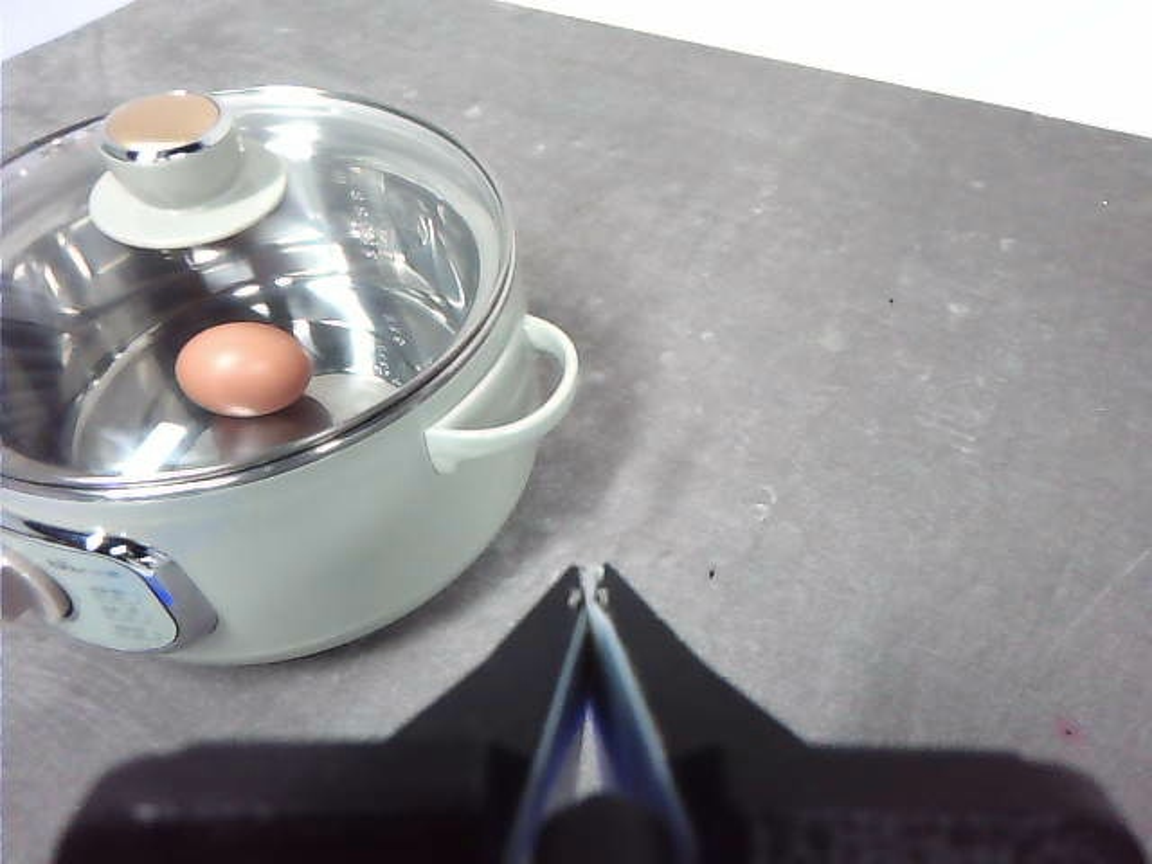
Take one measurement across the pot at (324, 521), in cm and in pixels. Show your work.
True size ≈ 26.1 cm
Edges: (288, 87), (288, 657)
Size in pixels = 657 - 87 = 570 px
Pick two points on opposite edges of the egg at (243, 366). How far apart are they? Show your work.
True size ≈ 4.3 cm
Edges: (243, 323), (243, 418)
Size in pixels = 418 - 323 = 95 px
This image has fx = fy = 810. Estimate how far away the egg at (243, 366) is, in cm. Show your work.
Depth = focal length * true size / size in pixels = 810 * 4.3 / 95 = 36.7 cm
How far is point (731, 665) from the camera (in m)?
0.357
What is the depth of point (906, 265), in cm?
53.4
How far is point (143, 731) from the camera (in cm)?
33.9
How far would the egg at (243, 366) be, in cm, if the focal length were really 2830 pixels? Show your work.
Depth = focal length * true size / size in pixels = 2830 * 4.3 / 95 = 128.1 cm
